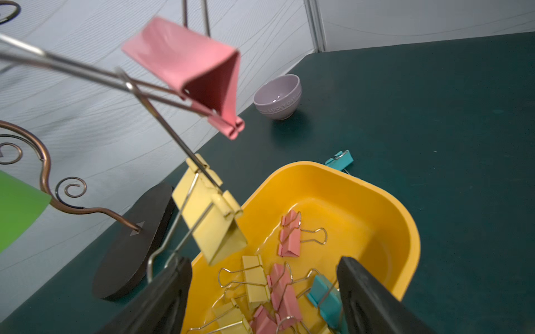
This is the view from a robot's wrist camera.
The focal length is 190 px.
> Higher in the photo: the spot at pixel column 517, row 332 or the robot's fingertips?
the robot's fingertips
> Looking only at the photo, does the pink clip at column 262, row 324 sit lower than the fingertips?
yep
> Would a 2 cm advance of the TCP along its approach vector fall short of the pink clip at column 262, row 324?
yep
